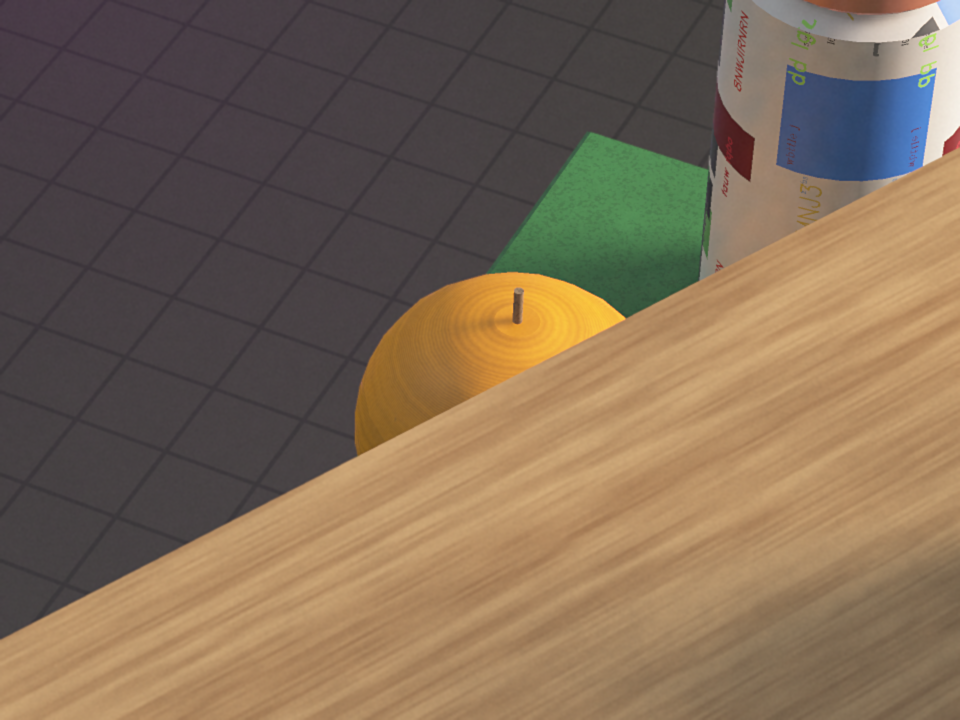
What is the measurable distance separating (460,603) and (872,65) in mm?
383

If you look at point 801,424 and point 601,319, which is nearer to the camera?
point 801,424

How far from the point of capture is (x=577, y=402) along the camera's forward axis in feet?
2.122

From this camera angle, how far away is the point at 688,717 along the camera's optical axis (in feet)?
1.956

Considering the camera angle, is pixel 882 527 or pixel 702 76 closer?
pixel 882 527

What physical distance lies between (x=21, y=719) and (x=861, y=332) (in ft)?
0.541

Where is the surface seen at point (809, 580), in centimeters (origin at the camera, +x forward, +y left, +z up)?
(61.8, -5.3, -3.6)

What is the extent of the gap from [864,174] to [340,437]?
1.007 metres

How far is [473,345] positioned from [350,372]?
3.482 feet

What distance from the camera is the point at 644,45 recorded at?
2.219 metres

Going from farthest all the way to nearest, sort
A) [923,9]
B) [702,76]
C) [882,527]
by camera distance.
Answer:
[702,76]
[923,9]
[882,527]

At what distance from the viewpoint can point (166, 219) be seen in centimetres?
209.6

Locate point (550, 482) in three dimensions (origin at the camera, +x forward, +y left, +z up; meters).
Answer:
(0.633, -0.012, -0.020)

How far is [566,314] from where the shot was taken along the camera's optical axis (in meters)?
0.962

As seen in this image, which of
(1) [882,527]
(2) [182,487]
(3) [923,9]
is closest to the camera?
(1) [882,527]

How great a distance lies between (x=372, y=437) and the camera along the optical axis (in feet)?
3.163

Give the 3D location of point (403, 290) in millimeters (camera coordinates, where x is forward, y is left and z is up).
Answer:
(2060, 41, 37)

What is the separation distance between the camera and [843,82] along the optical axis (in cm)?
96.8

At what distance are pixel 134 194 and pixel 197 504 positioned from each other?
0.242m

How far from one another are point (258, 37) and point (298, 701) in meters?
1.638

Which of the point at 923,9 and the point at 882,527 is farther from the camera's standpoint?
the point at 923,9

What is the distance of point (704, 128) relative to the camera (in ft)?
7.108

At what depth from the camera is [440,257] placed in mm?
2080
